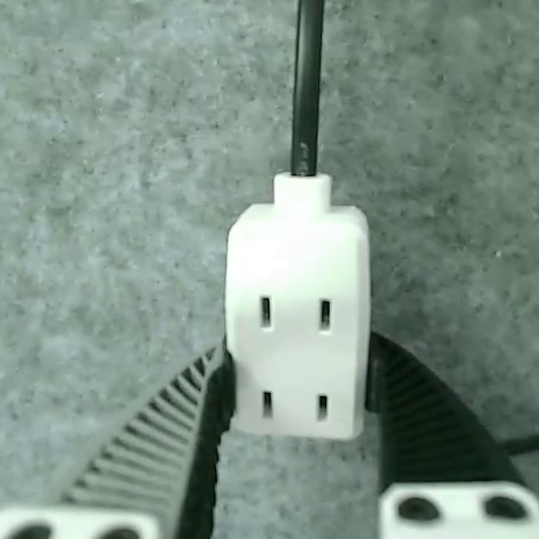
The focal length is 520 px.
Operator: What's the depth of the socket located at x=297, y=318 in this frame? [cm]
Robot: 11.0 cm
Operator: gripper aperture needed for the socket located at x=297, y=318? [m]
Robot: 0.030 m
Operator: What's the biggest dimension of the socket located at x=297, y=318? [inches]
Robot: 2.2 in
